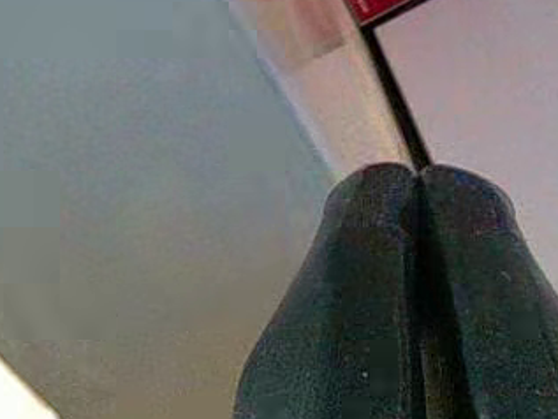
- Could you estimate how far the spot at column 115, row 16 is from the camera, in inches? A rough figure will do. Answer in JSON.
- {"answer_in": 5}
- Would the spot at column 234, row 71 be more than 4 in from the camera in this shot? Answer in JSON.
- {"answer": true}
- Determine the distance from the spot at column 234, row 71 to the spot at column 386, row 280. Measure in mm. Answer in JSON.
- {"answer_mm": 69}
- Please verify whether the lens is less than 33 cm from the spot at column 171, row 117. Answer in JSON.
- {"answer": true}
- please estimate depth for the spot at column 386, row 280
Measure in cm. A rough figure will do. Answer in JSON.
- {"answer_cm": 7}
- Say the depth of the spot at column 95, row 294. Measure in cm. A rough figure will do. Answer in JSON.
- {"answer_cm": 16}
